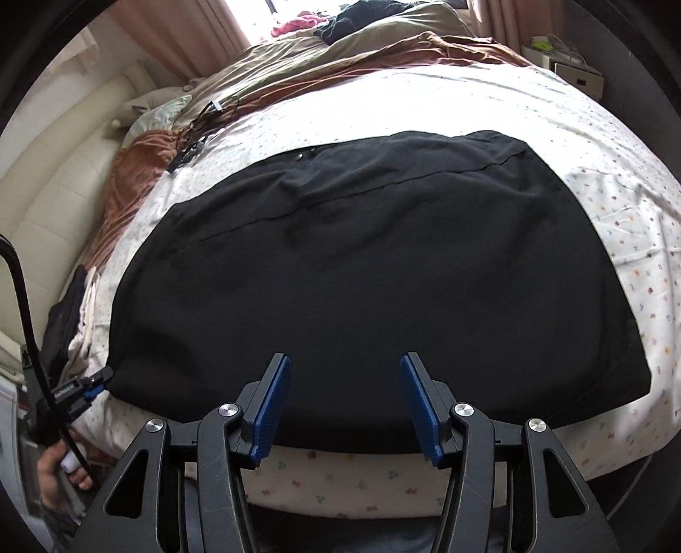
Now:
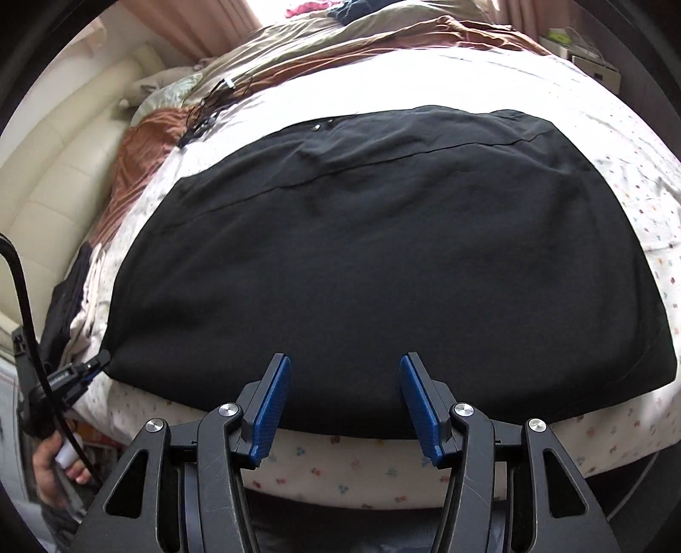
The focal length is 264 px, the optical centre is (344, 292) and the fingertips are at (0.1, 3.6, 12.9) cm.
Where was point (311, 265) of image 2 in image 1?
[290, 295]
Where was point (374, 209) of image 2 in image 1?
[345, 241]
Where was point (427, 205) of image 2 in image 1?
[394, 238]
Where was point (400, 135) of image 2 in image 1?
[374, 166]
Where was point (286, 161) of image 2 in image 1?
[269, 192]
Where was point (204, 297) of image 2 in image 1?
[198, 324]
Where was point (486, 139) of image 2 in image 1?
[456, 166]
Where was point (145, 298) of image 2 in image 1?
[142, 322]
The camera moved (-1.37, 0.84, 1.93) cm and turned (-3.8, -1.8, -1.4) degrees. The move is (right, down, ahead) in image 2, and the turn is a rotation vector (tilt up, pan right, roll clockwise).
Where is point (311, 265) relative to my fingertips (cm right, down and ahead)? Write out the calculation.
Same point in image 1: (290, 295)
Lens distortion: too large to triangulate
Estimated depth ≈ 19.2 cm
Right of the camera = (x - centre x) · depth / focal length = (311 - 344) · 19.2 / 264 = -2.4 cm
Down from the camera = (y - centre y) · depth / focal length = (265 - 292) · 19.2 / 264 = -2.0 cm
Offset = (right, down, depth) - fingertips = (-2.4, -2.0, 19.2) - (0.1, 3.6, 12.9) = (-2.5, -5.6, 6.3) cm
Would the fingertips close on that exact spot? no
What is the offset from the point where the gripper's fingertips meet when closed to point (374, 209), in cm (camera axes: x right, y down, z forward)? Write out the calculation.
Same point in image 1: (345, 241)
Lens distortion: small
Without the rotation = (345, 241) rotated by (3.8, 1.8, 1.4) degrees = (355, 223)
Shift in x = 355 - 374 = -19 px
Pixels from centre = 355 - 344 = 11 px
Depth = (focal length · move right - pixels from centre · move ahead) / shift = (264 · (-1.37) - 11 · 1.93) / (-19) = (-361.68 - 21.23) / (-19) = -382.91 / (-19) = 20.2 cm
Right of the camera ≈ 2.4 cm
Down from the camera ≈ -6.6 cm
Offset = (right, down, depth) - fingertips = (2.4, -6.6, 20.2) - (0.1, 3.6, 12.9) = (2.3, -10.2, 7.3) cm
Would the fingertips close on that exact spot? no
